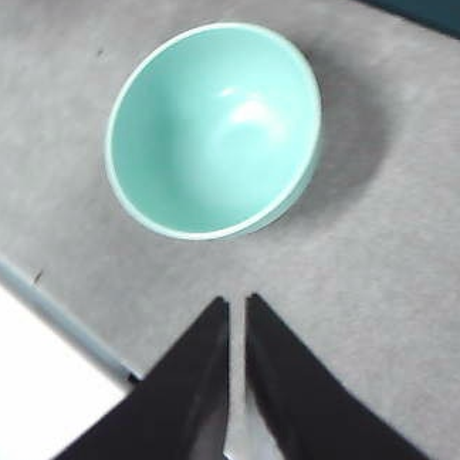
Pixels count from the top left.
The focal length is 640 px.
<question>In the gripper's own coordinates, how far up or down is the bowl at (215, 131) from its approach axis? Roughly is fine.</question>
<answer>Shift 2 inches down.</answer>
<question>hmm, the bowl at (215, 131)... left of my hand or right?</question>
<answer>Going by the photo, left.</answer>
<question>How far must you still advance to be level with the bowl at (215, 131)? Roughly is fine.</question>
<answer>Close to 10 inches.</answer>
